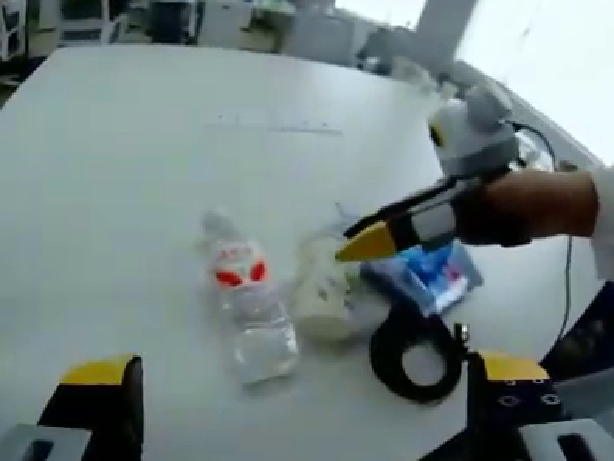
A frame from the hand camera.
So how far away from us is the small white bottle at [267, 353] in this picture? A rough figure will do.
around 26 centimetres
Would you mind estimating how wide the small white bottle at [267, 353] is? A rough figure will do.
around 5 centimetres
